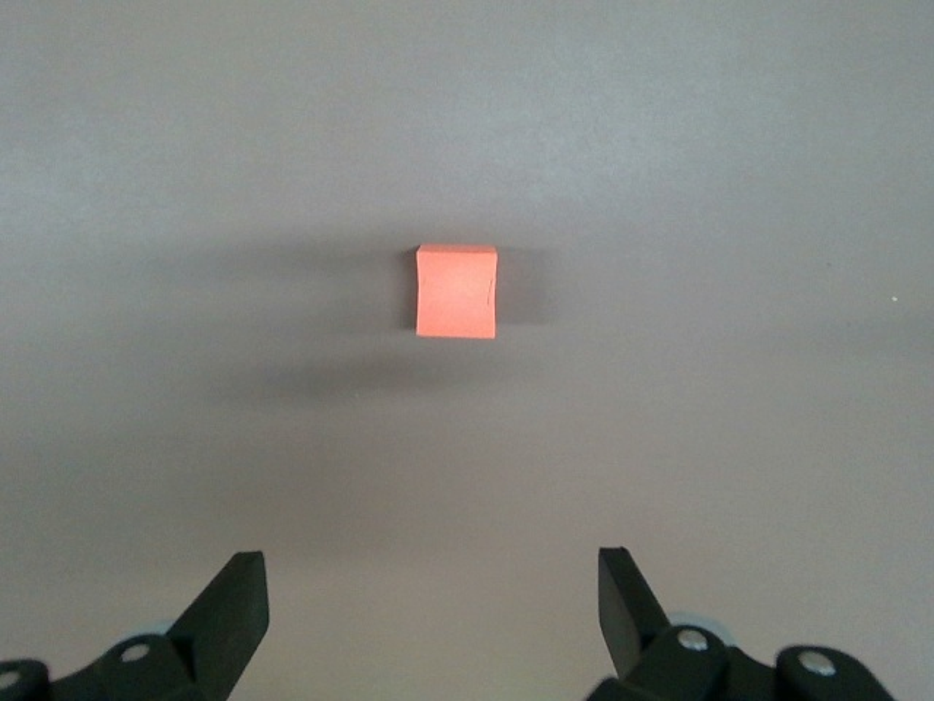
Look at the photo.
What is the current distance between the fingertips and the orange block at pixel (x=456, y=273)?
(A) 682 mm
(B) 434 mm
(C) 276 mm
(D) 1072 mm
C
